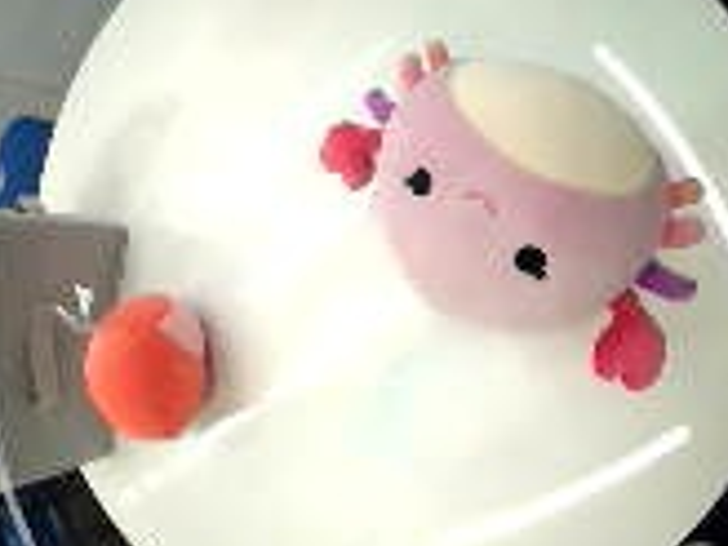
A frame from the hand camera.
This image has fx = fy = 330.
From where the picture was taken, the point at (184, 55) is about 0.326 metres away.
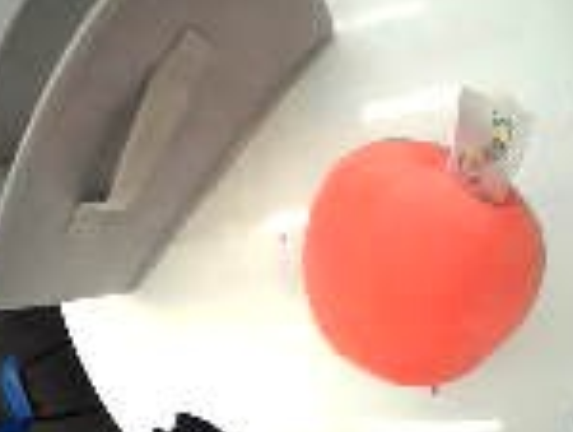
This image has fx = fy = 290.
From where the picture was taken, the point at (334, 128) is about 0.216 metres away.
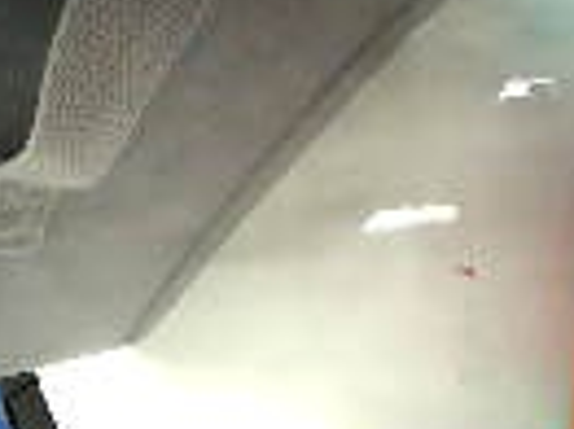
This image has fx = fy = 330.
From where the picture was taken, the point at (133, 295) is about 0.140 metres away.
